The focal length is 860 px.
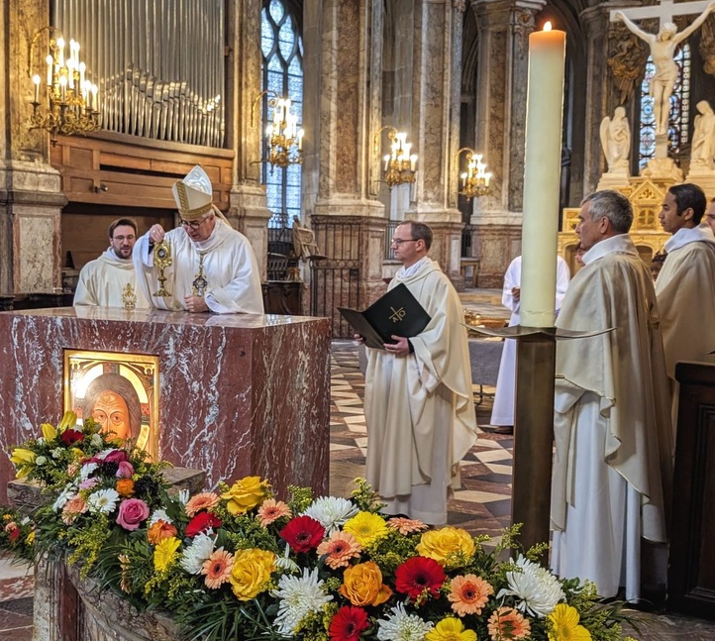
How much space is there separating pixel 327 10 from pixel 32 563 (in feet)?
42.5

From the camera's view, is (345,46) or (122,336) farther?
(345,46)

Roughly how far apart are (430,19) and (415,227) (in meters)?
13.4

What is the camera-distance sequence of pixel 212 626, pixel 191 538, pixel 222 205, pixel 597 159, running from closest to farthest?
pixel 212 626
pixel 191 538
pixel 222 205
pixel 597 159

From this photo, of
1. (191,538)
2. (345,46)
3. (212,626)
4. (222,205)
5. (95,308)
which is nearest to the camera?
(212,626)

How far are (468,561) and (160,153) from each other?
30.4 feet

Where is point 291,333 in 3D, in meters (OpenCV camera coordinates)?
(-0.32, 0.06, 4.17)

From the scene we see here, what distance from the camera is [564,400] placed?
12.2 feet

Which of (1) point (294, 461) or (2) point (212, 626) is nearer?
(2) point (212, 626)

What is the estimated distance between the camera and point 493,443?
7.19 m

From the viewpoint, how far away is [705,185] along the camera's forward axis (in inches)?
623

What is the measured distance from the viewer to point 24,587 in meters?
3.81

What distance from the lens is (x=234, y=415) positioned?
151 inches

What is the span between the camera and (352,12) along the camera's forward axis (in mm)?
14224

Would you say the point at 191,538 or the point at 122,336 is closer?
the point at 191,538

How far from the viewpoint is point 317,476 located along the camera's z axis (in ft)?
15.0

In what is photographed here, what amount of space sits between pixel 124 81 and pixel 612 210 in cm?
722

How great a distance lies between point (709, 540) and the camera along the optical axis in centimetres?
363

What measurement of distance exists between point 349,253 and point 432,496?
9813 mm

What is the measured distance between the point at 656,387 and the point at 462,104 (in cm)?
2579

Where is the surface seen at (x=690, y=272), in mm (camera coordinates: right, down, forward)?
(1649, -235, 4236)

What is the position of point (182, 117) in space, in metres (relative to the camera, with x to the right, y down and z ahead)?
(-2.14, -2.49, 10.46)

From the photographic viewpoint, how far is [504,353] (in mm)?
7346
